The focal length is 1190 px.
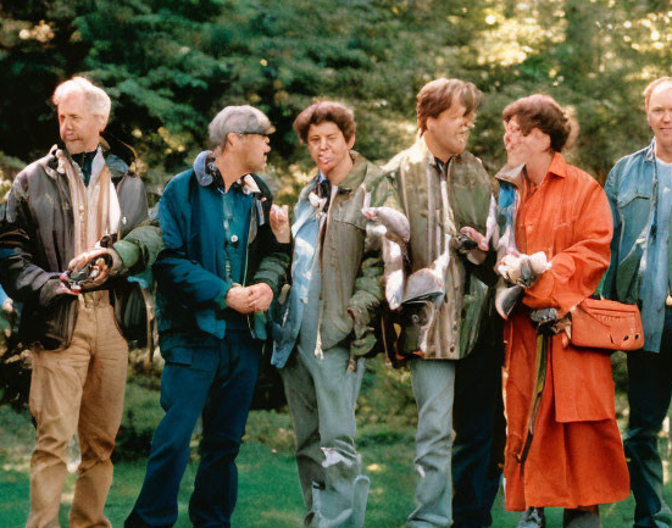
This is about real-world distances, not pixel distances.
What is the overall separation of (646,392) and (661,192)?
3.01 feet

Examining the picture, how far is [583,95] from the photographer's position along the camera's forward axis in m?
12.4

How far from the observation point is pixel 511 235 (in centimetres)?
531

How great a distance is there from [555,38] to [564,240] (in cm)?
788

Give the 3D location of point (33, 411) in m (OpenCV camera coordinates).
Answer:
(-1.29, 0.63, 5.15)

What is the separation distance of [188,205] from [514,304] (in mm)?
1505

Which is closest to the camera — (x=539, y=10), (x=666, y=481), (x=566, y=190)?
(x=566, y=190)

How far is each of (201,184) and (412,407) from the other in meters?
5.38

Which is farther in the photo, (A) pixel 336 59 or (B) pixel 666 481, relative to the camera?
(A) pixel 336 59

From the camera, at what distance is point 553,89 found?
1199 cm

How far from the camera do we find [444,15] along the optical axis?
11441 mm

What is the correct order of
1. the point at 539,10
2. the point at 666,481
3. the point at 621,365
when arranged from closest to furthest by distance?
the point at 666,481, the point at 621,365, the point at 539,10

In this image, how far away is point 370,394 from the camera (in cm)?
1059

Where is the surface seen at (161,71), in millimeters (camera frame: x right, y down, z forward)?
(-1429, -1581, 9754)

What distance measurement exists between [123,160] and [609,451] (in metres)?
2.52

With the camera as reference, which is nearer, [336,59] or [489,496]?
[489,496]

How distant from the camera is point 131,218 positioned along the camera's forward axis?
529 cm

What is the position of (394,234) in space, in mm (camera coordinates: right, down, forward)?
(261, -131, 5289)

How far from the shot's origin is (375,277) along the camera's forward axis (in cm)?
535

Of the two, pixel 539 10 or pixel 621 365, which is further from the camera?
pixel 539 10

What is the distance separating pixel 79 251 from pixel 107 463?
3.19 feet

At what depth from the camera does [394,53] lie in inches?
419

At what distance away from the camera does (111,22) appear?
391 inches
